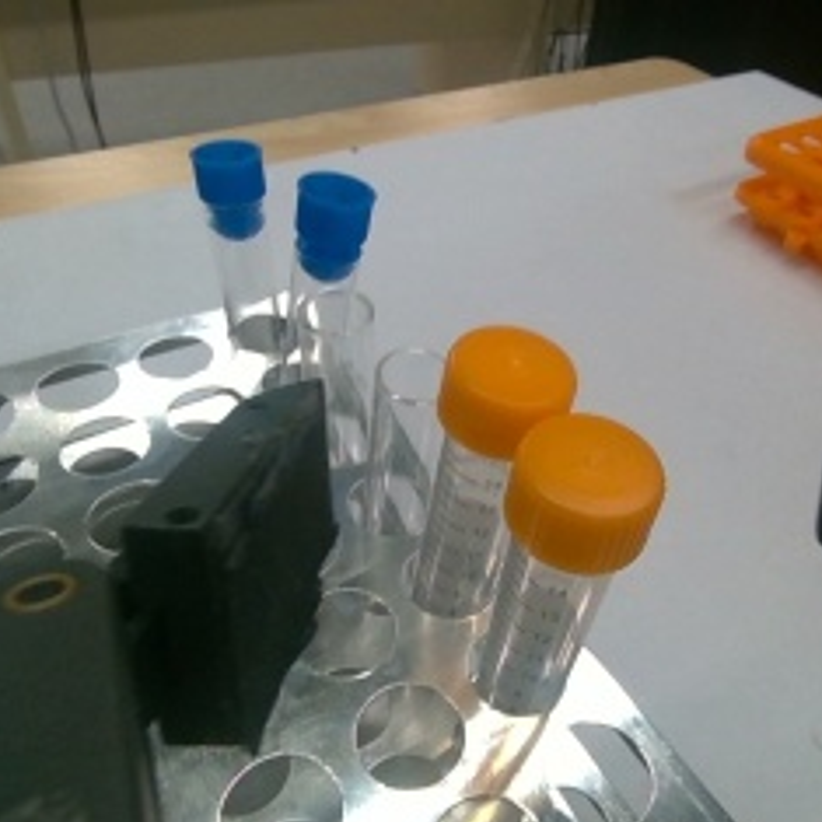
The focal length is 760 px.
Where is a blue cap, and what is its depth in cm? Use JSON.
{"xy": [334, 218], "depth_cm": 15.5}
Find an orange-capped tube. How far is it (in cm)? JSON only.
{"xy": [585, 494], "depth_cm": 9.8}
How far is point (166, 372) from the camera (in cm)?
19.0
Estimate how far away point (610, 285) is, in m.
0.381
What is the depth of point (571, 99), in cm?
61.2
